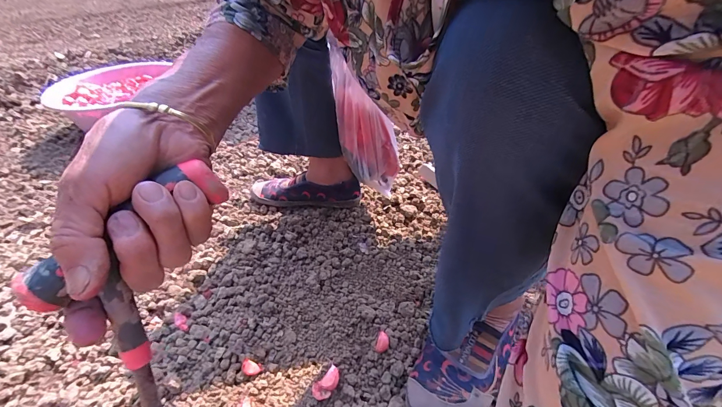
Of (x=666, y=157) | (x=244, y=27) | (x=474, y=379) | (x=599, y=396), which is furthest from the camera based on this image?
(x=474, y=379)

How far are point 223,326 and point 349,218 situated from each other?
0.295m

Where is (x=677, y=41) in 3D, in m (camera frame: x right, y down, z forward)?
(0.094, -0.048, 0.096)

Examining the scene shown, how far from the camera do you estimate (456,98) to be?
16.2 cm

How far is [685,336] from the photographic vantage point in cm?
11.7

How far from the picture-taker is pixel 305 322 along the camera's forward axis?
0.502 metres

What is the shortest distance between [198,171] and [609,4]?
0.211 m

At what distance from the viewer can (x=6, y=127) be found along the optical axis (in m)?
1.043

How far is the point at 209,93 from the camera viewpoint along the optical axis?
0.244 meters

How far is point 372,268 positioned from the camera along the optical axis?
57.6cm

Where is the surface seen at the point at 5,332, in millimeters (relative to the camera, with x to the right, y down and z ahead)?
(-525, 189, 478)

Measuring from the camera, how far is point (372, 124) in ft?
1.779

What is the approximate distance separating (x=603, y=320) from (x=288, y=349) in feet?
1.389

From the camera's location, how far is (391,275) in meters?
0.565

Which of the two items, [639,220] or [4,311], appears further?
[4,311]

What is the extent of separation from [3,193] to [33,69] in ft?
2.716

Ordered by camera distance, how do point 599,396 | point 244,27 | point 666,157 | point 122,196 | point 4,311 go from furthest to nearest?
point 4,311, point 244,27, point 122,196, point 599,396, point 666,157

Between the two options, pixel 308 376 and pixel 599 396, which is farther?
pixel 308 376

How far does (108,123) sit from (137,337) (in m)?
0.129

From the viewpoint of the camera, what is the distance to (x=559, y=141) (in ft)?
0.473

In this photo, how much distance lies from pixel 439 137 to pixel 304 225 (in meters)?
0.493

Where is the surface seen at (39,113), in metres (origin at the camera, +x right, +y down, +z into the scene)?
(-1.100, -0.306, 1.111)

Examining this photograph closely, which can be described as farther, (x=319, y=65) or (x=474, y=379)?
(x=319, y=65)
